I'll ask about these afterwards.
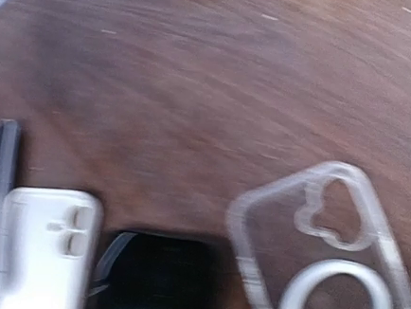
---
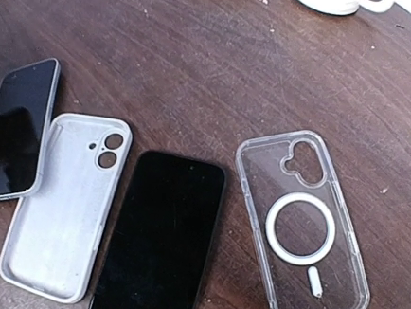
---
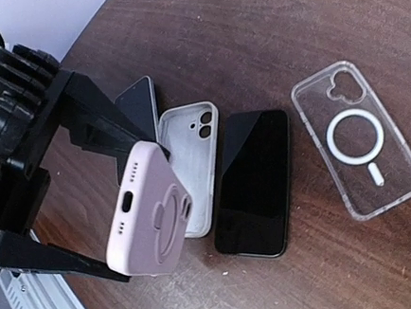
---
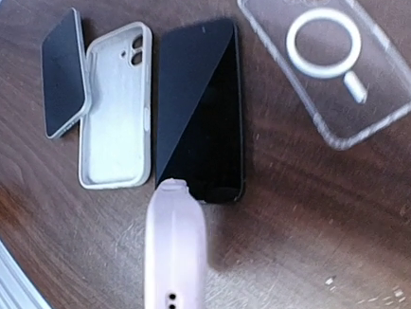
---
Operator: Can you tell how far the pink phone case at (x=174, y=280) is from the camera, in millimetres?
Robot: 58 mm
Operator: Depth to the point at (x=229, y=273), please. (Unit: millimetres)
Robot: 217 mm
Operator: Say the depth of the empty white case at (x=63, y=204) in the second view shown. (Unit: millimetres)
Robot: 233 mm
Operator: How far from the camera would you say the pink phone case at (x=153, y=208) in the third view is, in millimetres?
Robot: 174 mm
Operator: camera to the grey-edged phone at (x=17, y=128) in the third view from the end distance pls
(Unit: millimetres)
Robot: 251 mm
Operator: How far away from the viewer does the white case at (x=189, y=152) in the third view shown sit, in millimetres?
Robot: 360 mm
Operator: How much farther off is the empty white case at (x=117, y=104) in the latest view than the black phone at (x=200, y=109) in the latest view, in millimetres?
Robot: 40 mm
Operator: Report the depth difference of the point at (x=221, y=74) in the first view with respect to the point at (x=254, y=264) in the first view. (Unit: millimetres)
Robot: 59 mm
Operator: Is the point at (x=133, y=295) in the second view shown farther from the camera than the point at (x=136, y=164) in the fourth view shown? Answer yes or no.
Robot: no
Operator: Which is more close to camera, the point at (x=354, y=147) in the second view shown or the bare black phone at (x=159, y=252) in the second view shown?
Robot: the bare black phone at (x=159, y=252) in the second view shown
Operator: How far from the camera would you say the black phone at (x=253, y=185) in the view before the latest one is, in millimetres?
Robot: 307 mm
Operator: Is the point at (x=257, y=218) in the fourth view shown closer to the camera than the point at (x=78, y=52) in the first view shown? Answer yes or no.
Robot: yes
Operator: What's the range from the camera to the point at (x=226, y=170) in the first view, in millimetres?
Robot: 190 mm
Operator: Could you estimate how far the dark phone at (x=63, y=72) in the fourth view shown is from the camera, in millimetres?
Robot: 306 mm
